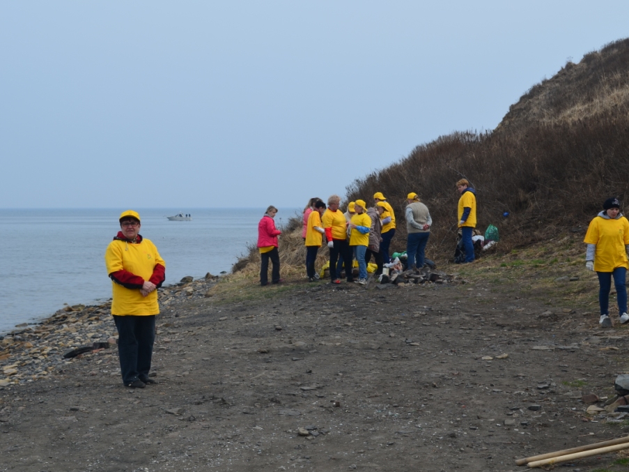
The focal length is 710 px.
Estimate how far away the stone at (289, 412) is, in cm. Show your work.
Opposite edges: (279, 412), (301, 413)
Real size ~ 19.8 cm
Apparent size = sqrt((301 - 279)**2 + (413 - 412)**2) = 22 px
Depth = focal length * real size / apparent size = 710 * 19.8 / 22 = 639.0 cm
